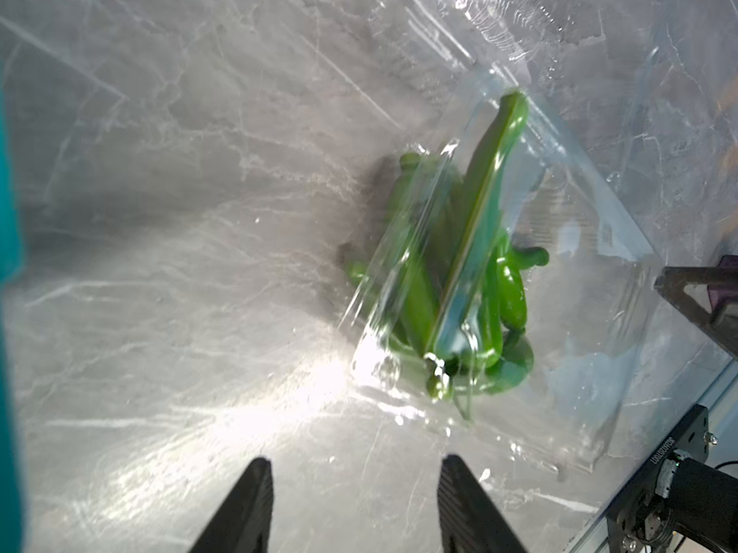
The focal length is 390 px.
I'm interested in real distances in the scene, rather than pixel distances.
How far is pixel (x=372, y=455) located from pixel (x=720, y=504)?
37.7 centimetres
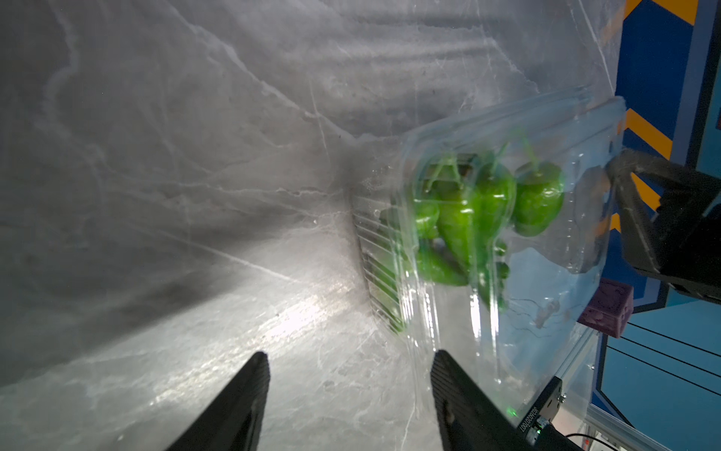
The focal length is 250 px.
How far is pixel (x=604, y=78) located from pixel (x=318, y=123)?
40.5 centimetres
